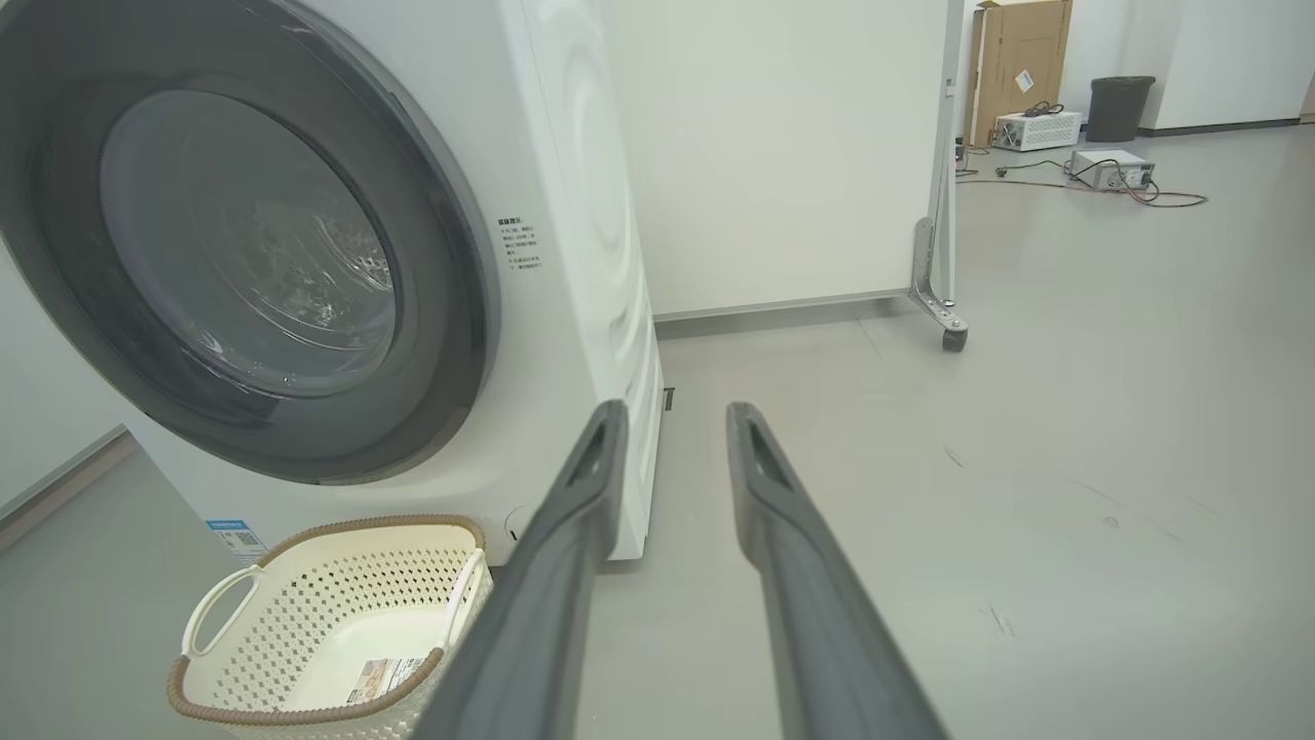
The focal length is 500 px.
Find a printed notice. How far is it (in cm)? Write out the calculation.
Pixel: (518, 234)
Opposite edges: (515, 217), (524, 270)
Apparent size = √((524 - 515)² + (270 - 217)²) = 54 px
Physical size ≈ 4.5 cm
Depth = focal length × physical size / apparent size = 500 × 4.5 / 54 = 41.7 cm
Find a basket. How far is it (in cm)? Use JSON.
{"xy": [372, 587], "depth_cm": 61.8}
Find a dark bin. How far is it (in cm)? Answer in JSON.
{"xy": [1116, 90], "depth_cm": 227.3}
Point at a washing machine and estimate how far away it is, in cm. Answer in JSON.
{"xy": [316, 214], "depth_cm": 45.2}
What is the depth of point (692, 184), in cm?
99.6
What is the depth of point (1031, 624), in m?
0.509
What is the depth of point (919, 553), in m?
0.603
